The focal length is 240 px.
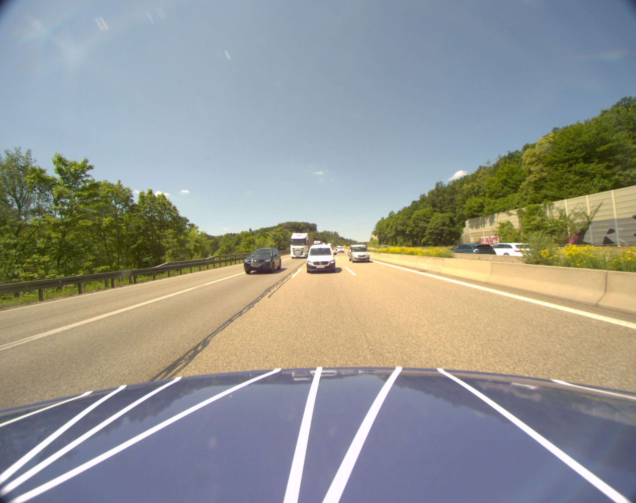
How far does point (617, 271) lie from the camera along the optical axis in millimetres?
2843

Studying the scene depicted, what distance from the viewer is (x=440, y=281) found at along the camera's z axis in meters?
10.5

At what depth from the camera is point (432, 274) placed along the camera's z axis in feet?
42.1

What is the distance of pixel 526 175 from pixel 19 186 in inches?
2176

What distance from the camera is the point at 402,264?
1834 cm

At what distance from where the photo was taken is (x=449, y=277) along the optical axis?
1129 cm

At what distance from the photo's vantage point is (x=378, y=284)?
1029cm

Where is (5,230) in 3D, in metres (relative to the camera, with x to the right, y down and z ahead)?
(-18.54, -1.27, 14.10)

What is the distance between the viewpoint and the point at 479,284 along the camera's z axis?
9.13 m

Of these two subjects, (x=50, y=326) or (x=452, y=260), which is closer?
(x=50, y=326)

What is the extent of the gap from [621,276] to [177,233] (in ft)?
98.0

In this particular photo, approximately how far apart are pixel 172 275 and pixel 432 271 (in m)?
16.7

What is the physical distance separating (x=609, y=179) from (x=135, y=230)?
51.4 m

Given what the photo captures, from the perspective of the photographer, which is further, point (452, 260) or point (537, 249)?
point (452, 260)

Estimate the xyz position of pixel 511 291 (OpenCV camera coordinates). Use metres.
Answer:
(6.29, 1.31, 7.61)

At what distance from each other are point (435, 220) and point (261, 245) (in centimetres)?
4807

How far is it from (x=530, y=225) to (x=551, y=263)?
2914 cm

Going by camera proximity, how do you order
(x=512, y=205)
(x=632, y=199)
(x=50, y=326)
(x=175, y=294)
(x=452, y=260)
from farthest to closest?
1. (x=512, y=205)
2. (x=632, y=199)
3. (x=452, y=260)
4. (x=175, y=294)
5. (x=50, y=326)

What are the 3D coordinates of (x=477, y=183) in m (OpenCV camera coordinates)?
(47.10, -19.99, 69.11)

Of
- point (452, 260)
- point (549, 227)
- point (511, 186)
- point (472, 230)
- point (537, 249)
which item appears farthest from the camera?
point (472, 230)

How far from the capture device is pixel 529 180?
31279mm

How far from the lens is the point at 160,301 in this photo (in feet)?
27.1

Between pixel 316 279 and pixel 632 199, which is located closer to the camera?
pixel 316 279
